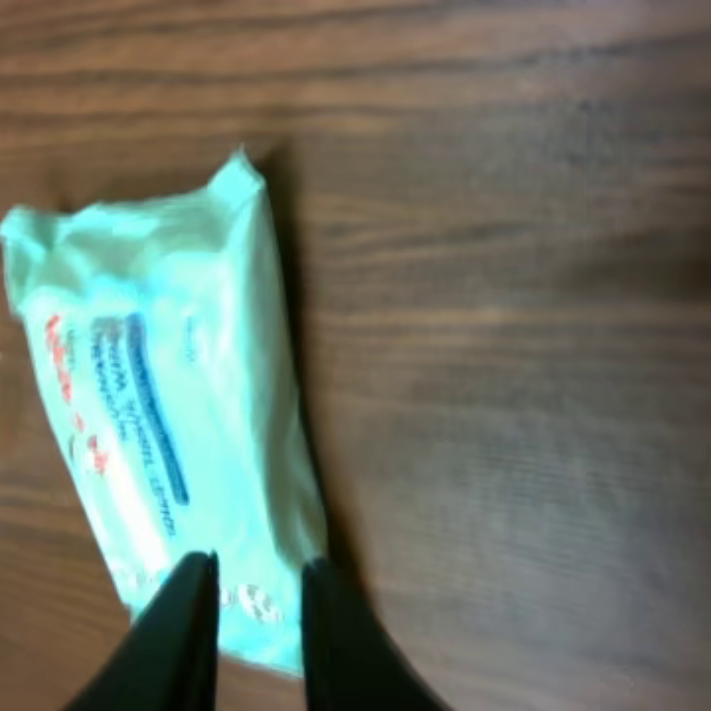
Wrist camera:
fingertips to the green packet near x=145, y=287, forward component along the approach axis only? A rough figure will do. 6 cm
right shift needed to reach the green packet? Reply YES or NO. NO
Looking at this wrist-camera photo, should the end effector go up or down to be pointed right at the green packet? up
